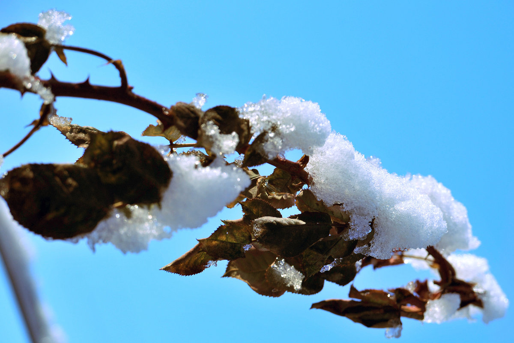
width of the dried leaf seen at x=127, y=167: 0.021 m.
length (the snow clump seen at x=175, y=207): 0.061 m.
